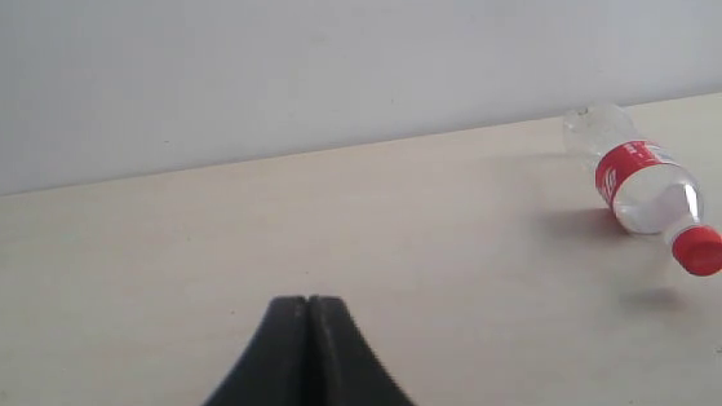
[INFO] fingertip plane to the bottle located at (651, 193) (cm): 34
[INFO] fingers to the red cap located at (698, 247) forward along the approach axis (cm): 26
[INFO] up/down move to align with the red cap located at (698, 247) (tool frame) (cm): down: 11
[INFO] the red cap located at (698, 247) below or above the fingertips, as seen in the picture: above
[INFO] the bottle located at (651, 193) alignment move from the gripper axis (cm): right: 25, down: 11
